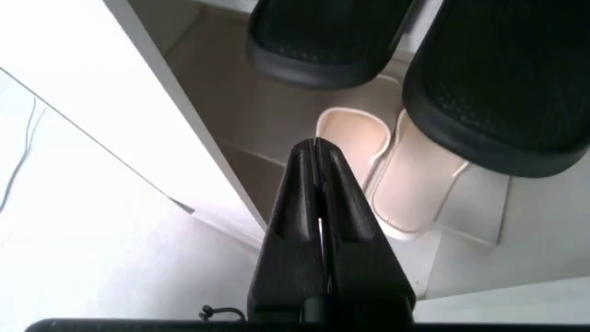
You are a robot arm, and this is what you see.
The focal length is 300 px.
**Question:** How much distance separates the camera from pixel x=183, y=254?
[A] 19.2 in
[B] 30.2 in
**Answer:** [B]

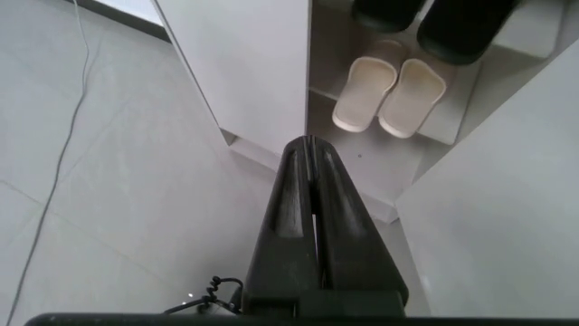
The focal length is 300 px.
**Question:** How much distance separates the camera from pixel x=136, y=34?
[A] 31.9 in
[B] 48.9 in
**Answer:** [B]

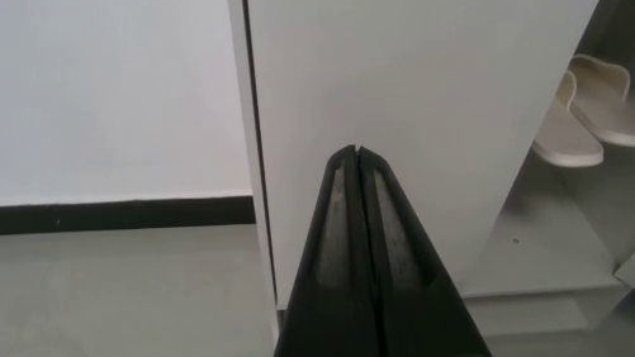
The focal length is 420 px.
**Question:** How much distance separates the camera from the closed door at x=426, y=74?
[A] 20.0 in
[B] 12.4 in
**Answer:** [B]

